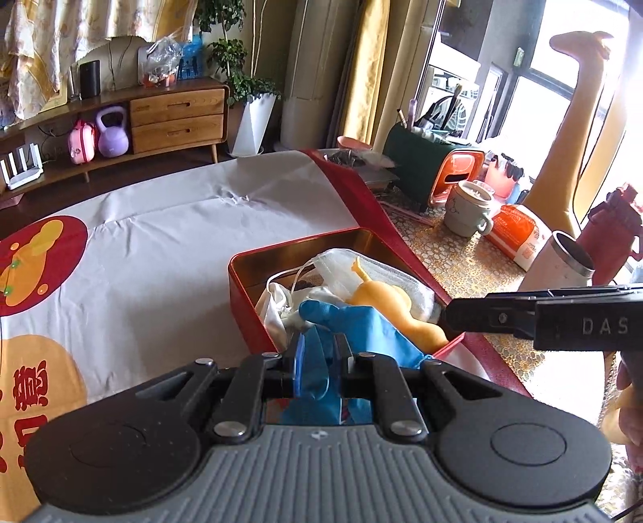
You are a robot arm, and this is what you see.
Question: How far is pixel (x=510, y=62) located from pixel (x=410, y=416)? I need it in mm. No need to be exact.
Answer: 3031 millimeters

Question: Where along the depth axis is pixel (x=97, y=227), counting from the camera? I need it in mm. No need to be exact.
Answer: 369 millimeters

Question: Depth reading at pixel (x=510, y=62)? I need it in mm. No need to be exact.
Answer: 1785 millimeters

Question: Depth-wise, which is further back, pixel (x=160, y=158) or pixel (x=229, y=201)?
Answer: pixel (x=160, y=158)

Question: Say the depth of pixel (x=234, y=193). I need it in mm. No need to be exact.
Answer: 487 millimeters

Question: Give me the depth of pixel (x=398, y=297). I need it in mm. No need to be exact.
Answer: 261 millimeters

